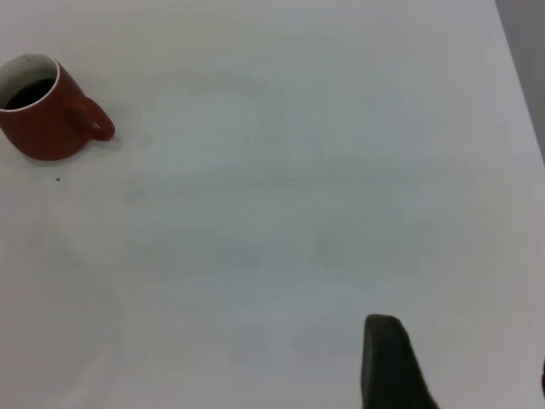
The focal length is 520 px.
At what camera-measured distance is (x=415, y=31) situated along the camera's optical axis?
0.646 m

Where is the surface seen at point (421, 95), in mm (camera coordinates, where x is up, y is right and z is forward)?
(131, 177, 598)

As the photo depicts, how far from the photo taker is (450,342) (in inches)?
18.23

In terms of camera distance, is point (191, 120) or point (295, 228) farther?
point (191, 120)

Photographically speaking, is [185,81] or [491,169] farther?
[185,81]

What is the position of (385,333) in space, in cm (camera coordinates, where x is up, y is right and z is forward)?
(-2.7, 2.6, 11.3)

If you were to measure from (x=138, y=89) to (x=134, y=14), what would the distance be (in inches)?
5.23

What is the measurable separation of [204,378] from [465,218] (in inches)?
11.63

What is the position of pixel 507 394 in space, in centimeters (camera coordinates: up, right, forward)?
(-15.6, 20.1, 44.0)

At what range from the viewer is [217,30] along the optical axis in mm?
669

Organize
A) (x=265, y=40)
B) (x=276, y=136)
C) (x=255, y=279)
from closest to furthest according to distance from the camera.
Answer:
(x=255, y=279) < (x=276, y=136) < (x=265, y=40)

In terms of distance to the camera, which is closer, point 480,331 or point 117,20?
point 480,331

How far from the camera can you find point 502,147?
1.829 feet

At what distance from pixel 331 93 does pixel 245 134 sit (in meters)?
0.114

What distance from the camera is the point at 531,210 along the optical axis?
0.520 m

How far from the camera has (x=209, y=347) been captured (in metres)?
0.474

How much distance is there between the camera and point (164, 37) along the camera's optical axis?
668mm

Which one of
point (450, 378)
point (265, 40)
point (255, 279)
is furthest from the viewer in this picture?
point (265, 40)

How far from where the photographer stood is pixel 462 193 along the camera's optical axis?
53.4cm

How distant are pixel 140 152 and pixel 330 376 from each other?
31.6 centimetres

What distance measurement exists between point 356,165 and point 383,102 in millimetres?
93

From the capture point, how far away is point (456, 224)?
518 millimetres

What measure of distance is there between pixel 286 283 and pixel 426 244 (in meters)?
0.143
